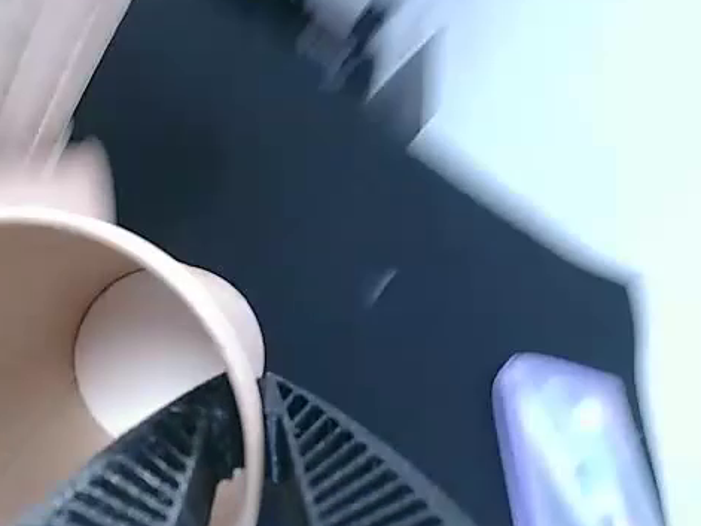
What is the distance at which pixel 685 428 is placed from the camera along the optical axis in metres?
0.702

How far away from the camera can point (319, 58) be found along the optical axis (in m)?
0.550

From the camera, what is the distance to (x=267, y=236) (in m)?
0.422

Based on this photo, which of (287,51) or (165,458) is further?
(287,51)

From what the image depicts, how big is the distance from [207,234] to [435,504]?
0.320 meters

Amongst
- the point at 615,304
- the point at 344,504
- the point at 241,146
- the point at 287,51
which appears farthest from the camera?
the point at 615,304

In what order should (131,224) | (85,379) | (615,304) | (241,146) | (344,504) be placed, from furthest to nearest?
1. (615,304)
2. (241,146)
3. (131,224)
4. (85,379)
5. (344,504)

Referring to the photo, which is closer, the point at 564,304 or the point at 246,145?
the point at 246,145

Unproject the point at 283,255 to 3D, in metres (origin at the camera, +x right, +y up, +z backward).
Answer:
(-0.042, 0.005, -0.423)

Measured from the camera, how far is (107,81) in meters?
0.406

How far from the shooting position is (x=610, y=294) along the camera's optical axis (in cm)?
66.9

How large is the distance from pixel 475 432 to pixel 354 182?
0.195 meters

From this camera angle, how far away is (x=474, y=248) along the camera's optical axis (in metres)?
0.558

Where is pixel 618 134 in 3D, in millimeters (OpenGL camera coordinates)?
(306, 147, -811)

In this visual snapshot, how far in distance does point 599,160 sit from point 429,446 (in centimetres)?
52.3

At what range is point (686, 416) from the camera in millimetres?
709

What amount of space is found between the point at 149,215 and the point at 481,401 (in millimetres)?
257

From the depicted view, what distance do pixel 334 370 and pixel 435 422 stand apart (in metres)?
0.082

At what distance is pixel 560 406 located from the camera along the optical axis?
52.8 cm

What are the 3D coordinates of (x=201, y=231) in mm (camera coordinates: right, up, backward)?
(-87, 18, -392)

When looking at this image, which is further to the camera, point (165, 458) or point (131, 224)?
point (131, 224)

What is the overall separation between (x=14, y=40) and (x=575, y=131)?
2.299 ft

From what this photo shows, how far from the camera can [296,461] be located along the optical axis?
0.335 ft
